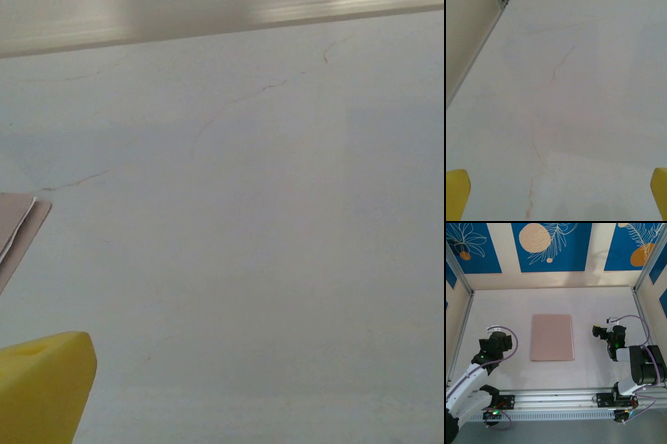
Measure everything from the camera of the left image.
Where does the files @ (6, 246) sit laterally compared with the fingertips? No need to be exact.
Answer:
170 millimetres left
If the gripper moves 50 millimetres in the direction it points, is it still short of the files @ (6, 246), or not?
Answer:
Yes
